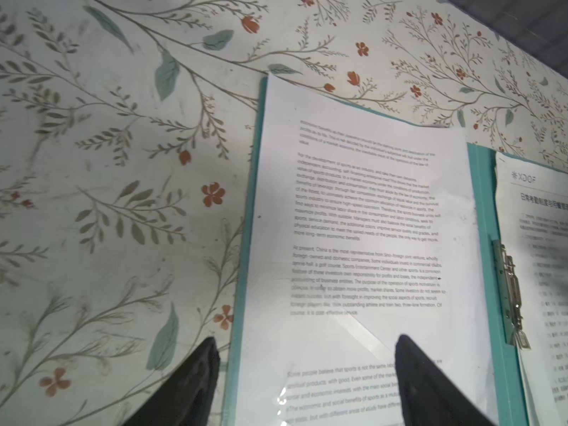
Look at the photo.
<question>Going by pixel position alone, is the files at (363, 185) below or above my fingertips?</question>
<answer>The files at (363, 185) appears above the fingertips in the image.</answer>
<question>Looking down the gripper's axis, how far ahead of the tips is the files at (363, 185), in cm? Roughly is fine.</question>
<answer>Close to 14 cm.</answer>
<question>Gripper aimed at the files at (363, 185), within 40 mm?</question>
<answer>No</answer>
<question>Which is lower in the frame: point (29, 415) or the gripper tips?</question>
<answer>Point (29, 415) is lower in the frame.</answer>
